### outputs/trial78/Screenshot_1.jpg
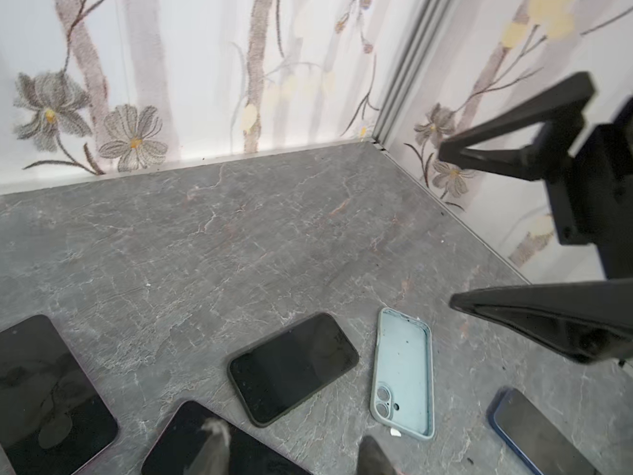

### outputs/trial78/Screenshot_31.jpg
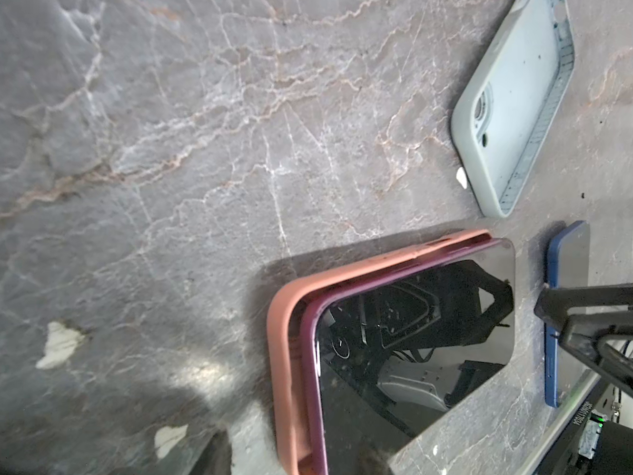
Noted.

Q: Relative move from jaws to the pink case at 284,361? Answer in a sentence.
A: The displacement from the fingertips to the pink case at 284,361 in the end-effector frame is 0.002 m to the left, 0.013 m up and 0.021 m forward.
